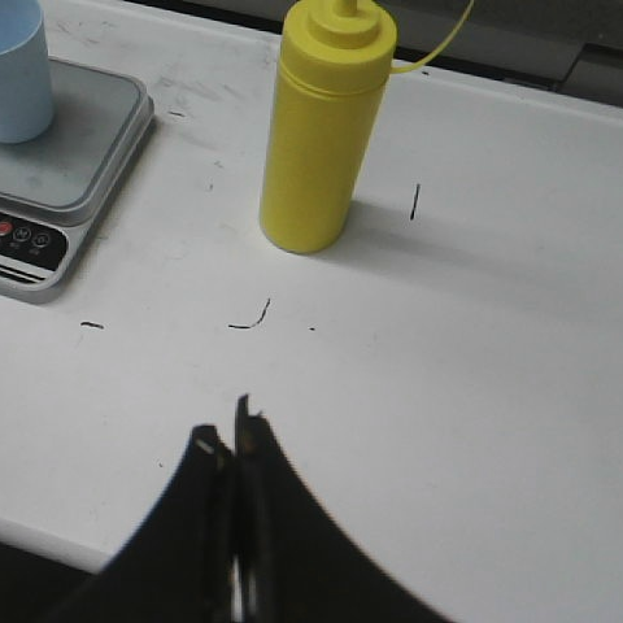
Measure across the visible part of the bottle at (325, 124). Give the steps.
Physical size ≈ 5.7 cm
Opposite edges: (273, 117), (370, 131)
Size in the image = √((370 − 273)² + (131 − 117)²) = 98 px
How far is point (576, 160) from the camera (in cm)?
52.5
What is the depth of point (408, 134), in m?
0.536
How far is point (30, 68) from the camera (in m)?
0.412
